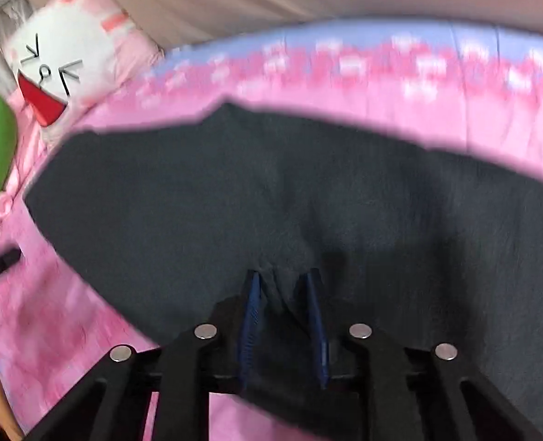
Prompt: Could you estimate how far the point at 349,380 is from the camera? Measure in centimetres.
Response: Depth: 6.6 cm.

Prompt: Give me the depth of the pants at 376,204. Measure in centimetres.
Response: I'd estimate 16.1 cm.

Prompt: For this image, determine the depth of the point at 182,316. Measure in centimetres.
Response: The camera is 16.1 cm from the point at 182,316.

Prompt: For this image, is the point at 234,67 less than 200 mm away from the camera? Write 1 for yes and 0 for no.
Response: 0

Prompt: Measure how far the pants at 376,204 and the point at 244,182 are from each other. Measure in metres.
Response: approx 0.094 m

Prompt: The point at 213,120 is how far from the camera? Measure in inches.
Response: 9.9 in or so.

